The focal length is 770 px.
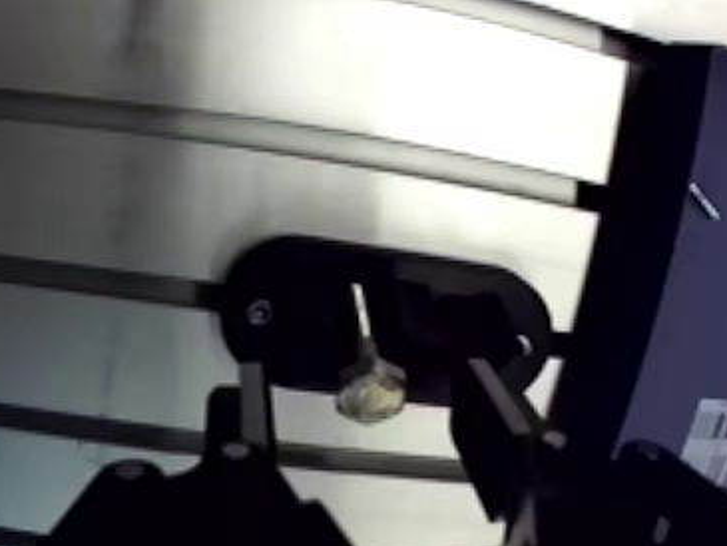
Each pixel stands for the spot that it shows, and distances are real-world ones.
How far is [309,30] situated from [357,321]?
8.2 cm

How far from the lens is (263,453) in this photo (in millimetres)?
133

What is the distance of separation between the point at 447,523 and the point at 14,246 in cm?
17.4

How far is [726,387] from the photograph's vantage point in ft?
0.855

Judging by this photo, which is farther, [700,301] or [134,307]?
[700,301]

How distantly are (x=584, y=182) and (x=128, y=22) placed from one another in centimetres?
14.9

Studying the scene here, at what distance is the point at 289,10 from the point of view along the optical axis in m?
0.206

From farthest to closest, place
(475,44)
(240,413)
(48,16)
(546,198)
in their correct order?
(546,198) > (475,44) > (48,16) > (240,413)

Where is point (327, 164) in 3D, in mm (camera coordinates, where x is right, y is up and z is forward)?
(-10, 31, 221)

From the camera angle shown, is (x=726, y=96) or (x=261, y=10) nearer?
(x=261, y=10)

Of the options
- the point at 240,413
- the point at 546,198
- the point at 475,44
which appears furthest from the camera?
the point at 546,198

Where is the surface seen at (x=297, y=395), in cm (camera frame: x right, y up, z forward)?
(-2.0, -3.9, 23.8)

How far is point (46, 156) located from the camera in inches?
8.04

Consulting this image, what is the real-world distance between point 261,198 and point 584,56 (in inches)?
4.29

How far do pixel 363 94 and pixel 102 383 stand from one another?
11.8 centimetres

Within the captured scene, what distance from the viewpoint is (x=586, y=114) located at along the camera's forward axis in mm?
229

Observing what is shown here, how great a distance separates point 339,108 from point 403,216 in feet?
0.123

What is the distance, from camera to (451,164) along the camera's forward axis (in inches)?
9.20

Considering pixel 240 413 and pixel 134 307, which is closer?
pixel 240 413

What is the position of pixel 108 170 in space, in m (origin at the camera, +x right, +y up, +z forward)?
(-0.072, 0.030, 0.209)

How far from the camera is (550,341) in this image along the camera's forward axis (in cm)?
23.9

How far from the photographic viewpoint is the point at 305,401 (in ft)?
0.786

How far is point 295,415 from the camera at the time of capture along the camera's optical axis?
0.240 m
